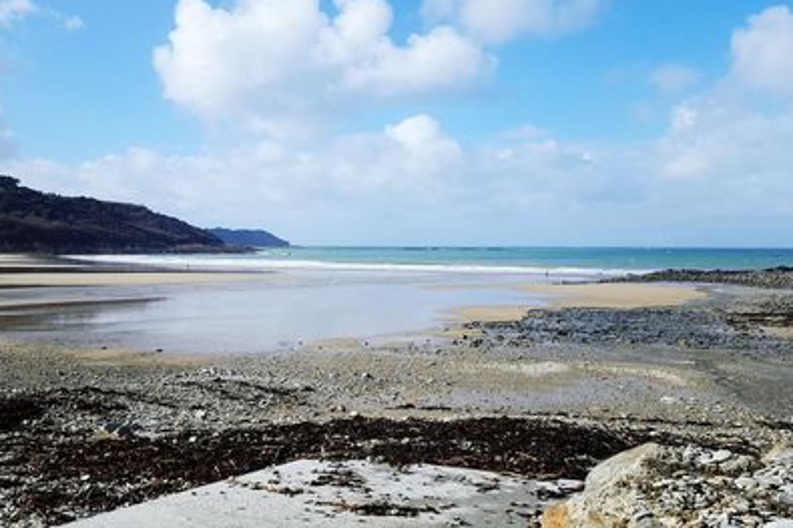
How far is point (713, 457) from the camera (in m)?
6.660
